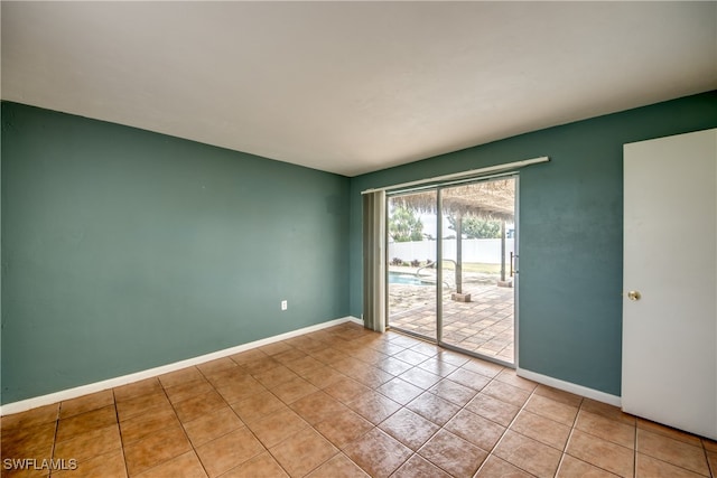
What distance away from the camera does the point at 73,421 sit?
81.4 inches

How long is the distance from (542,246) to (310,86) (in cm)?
249

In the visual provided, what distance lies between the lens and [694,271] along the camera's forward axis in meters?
1.92

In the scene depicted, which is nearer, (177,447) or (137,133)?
(177,447)

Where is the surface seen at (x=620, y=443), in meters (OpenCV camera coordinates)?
(1.72, 1.35, 1.84)

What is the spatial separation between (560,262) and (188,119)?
3.60 meters

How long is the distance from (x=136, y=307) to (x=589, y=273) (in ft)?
13.6

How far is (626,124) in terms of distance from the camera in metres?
2.26

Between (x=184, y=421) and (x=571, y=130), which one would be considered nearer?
(x=184, y=421)

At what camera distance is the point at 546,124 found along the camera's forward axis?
255cm

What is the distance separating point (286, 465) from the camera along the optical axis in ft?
5.46

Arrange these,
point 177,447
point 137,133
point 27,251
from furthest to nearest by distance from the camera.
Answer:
point 137,133 > point 27,251 > point 177,447

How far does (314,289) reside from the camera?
13.6ft

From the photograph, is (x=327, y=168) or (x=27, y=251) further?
(x=327, y=168)

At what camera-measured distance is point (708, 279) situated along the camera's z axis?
1.88 meters

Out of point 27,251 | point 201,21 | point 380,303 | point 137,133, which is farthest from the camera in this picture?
point 380,303

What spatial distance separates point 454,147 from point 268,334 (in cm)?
323

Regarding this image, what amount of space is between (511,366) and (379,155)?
278 cm

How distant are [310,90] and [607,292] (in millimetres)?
2868

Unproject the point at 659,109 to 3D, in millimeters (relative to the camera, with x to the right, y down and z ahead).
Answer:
(2300, -994, 2137)

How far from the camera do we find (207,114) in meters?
2.39

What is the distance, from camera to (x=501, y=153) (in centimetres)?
292

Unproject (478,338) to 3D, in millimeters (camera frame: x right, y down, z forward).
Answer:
(1493, 1236, 3465)
